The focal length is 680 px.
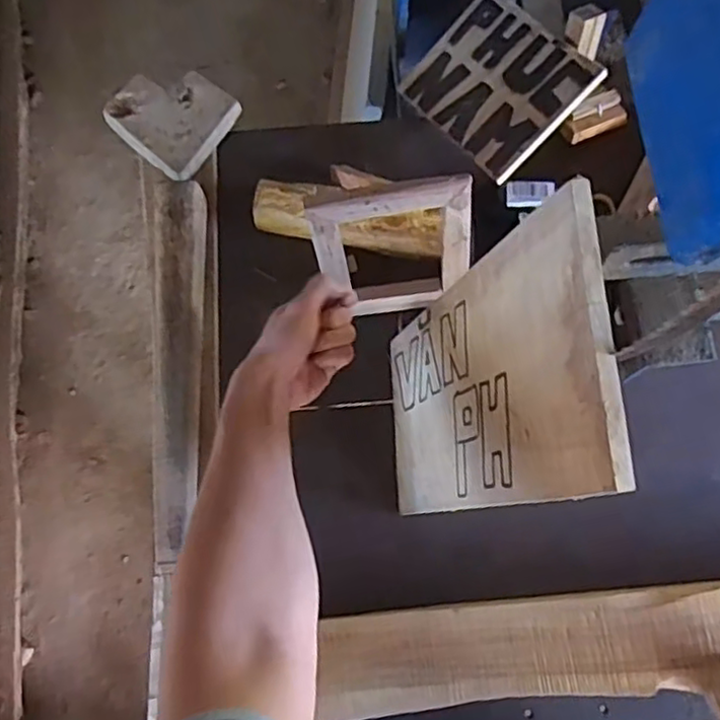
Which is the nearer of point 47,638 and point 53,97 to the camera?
point 47,638

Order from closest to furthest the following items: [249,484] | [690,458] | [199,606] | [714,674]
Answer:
[199,606] → [249,484] → [714,674] → [690,458]

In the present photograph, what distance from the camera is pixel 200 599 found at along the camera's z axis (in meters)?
0.373

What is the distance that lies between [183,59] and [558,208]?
4.644ft

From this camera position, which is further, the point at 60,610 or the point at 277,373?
the point at 60,610

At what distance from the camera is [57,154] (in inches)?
61.13

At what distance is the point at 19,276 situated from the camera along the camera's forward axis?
1.382 metres

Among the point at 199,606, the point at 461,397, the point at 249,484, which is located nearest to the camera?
the point at 199,606

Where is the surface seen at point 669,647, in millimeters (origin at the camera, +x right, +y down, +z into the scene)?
(276, 256, 603)

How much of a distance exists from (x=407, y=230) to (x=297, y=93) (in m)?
0.973

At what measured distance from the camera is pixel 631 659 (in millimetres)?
601

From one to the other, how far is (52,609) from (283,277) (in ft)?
3.239

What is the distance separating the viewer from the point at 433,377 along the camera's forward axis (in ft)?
1.938

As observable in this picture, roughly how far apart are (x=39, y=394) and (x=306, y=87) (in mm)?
888

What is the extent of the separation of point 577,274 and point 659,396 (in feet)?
1.187

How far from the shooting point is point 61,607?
1336 millimetres

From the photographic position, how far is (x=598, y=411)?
1.175 feet

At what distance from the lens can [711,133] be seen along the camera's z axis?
192mm

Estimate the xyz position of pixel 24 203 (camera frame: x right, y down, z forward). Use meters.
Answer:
(-0.708, -0.331, 1.431)

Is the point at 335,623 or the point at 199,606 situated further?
the point at 335,623

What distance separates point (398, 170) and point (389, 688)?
1.704 ft

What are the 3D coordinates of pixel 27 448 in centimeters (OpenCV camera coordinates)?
(-68.1, 18.2, 138.9)

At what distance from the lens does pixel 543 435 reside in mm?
412
